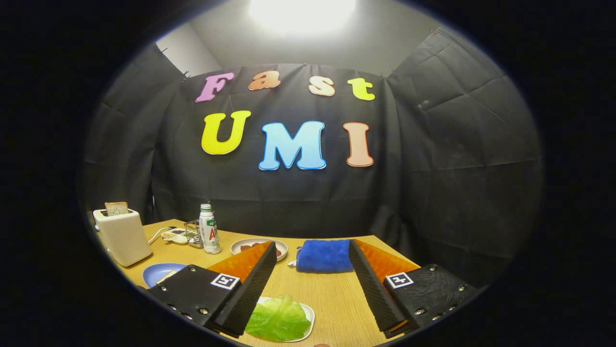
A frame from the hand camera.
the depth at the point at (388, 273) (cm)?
around 7.6 centimetres
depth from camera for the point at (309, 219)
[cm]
around 76.3 centimetres
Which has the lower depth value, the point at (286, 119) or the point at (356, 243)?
the point at (356, 243)
